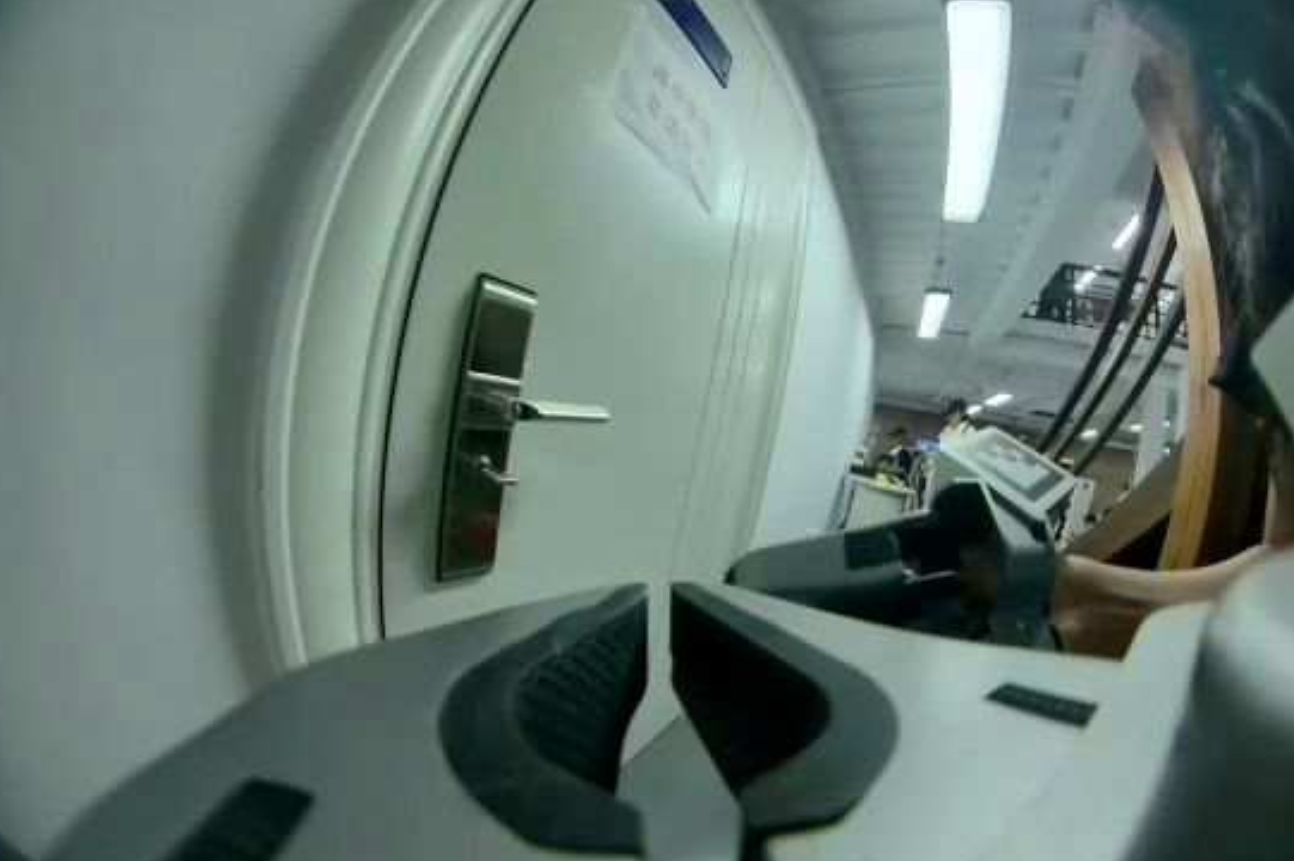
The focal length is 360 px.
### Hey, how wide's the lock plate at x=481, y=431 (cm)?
Approx. 6.1 cm.

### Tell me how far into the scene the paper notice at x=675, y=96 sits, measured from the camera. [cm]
Approx. 47.9 cm.

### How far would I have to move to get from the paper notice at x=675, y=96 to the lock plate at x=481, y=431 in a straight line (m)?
Approx. 0.591 m.

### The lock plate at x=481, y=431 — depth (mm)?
Approx. 346 mm.

